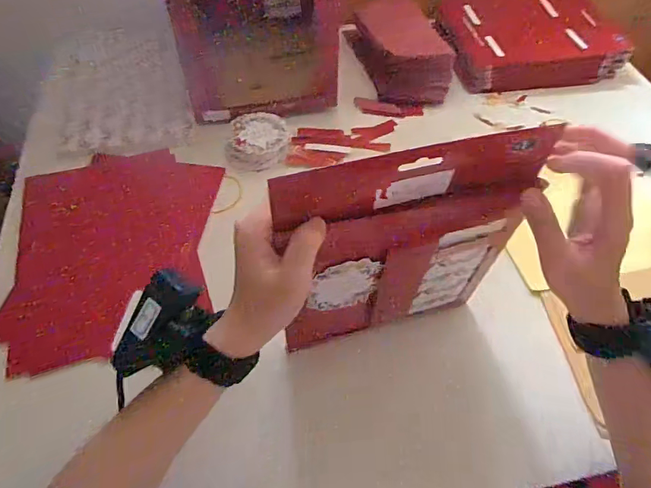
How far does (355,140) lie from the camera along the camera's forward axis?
61.8 cm

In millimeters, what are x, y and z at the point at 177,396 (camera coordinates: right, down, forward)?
(-119, 123, 358)

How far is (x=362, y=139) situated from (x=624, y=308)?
390mm

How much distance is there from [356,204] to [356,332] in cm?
18.3

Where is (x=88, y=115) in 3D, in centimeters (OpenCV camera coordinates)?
(-31.1, -16.8, 58.4)

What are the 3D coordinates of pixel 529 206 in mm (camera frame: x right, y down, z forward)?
(141, -26, 308)

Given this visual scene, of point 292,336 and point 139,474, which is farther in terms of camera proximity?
point 292,336

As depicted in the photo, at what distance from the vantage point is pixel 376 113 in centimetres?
65.0

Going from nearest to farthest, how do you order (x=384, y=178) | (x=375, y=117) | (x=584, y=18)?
(x=384, y=178) → (x=375, y=117) → (x=584, y=18)

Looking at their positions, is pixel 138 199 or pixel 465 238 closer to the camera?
pixel 465 238

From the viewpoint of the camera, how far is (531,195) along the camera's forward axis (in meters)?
0.305

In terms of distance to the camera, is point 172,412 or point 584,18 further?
point 584,18

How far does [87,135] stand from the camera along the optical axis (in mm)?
568

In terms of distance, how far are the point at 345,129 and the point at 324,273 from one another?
1.183 ft

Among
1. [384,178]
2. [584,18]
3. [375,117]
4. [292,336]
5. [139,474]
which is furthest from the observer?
[584,18]

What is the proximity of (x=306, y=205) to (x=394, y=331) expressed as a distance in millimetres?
209

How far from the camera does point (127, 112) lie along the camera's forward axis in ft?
1.963

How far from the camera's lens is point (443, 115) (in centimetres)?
64.7

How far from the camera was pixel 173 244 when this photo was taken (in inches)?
17.21

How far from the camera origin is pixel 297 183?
27.6 cm

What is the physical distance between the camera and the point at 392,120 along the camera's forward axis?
25.26 inches

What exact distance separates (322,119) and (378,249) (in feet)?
1.182
